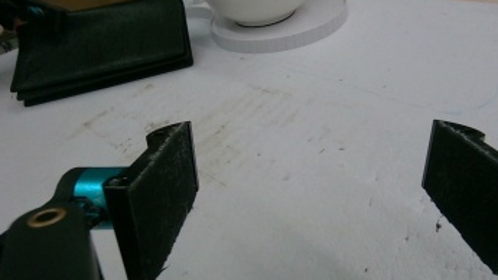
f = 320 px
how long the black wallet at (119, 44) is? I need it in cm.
approximately 18.6 centimetres

